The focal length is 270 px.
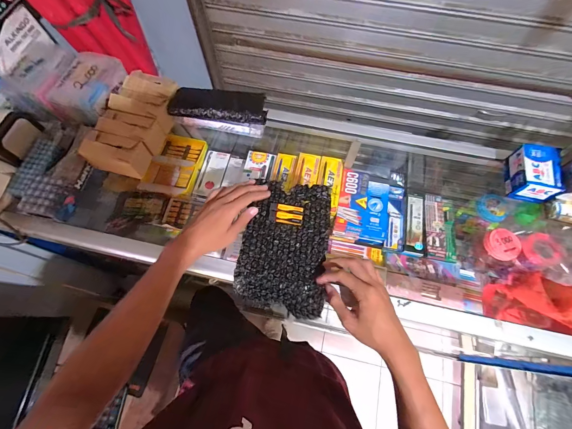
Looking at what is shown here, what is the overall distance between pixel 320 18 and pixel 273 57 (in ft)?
0.60

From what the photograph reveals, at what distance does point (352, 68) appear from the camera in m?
0.85

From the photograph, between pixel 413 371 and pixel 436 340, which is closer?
pixel 413 371

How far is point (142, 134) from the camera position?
49.8cm

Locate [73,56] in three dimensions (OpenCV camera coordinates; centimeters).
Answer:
(-41.6, -31.0, 52.7)

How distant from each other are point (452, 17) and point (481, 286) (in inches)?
26.01

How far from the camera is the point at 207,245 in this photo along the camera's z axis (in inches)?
16.80

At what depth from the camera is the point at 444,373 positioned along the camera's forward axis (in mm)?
1273

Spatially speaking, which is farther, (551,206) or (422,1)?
(422,1)

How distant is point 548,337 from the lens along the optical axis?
1.351 ft

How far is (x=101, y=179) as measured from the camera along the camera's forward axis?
72.1 centimetres

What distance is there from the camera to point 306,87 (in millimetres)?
946

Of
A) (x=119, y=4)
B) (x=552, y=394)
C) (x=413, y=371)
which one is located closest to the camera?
(x=413, y=371)

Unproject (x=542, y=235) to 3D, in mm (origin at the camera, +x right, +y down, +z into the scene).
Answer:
(539, 43, 565)

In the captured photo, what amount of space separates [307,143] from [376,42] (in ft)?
1.18

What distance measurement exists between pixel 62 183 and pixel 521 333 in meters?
0.79

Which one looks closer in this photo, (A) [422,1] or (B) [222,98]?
(B) [222,98]

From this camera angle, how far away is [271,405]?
351 mm

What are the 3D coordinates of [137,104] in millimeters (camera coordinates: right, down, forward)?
(-301, -221, 544)

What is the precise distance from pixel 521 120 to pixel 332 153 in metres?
0.66

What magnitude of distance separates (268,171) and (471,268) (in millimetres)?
560

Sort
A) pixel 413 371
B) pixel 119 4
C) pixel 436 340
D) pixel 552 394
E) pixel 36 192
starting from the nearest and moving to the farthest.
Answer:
pixel 413 371 < pixel 36 192 < pixel 119 4 < pixel 552 394 < pixel 436 340

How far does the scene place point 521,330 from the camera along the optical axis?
416 mm
